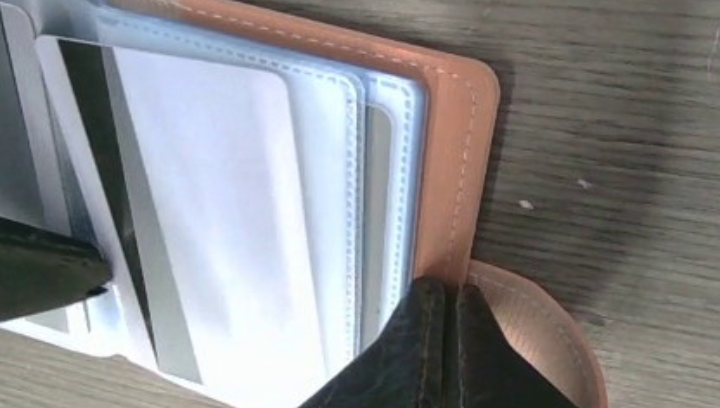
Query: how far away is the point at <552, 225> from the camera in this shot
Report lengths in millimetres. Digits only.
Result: 134
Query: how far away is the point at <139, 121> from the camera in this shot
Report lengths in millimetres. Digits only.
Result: 148
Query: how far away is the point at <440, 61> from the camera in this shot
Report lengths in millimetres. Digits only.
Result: 125
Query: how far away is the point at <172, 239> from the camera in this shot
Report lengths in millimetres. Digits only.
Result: 164
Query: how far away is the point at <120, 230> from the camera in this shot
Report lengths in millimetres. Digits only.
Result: 167
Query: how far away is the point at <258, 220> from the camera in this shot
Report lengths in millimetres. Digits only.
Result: 152
